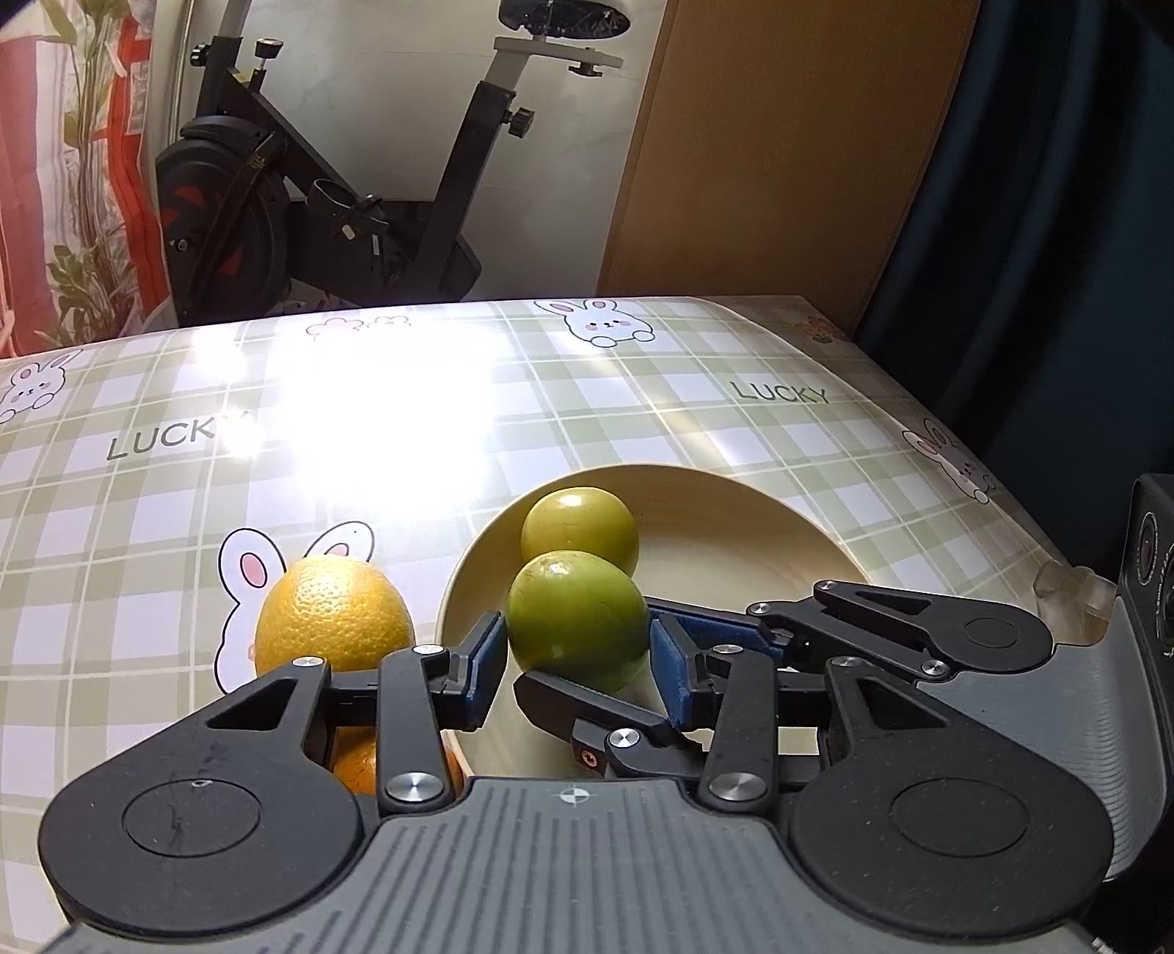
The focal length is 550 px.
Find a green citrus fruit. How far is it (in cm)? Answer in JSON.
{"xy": [577, 617], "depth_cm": 14.1}
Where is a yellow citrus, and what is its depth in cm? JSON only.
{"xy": [332, 607], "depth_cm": 14.5}
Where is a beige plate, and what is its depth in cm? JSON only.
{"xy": [719, 544], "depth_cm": 25.3}
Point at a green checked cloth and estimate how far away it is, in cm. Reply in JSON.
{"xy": [169, 468], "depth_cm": 22.8}
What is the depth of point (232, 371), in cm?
29.0
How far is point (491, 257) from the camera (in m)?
1.220
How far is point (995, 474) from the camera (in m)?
0.411
